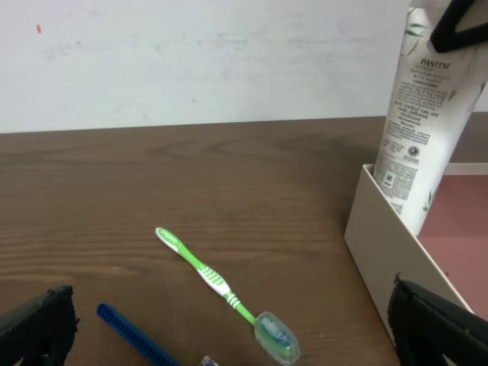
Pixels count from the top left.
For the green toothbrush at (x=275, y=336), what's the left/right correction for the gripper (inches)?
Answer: 1.4 right
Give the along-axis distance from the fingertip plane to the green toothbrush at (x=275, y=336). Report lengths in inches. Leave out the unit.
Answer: 3.7
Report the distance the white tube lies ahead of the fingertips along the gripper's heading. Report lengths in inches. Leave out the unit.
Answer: 6.4
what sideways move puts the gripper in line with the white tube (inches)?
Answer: 5.9 right
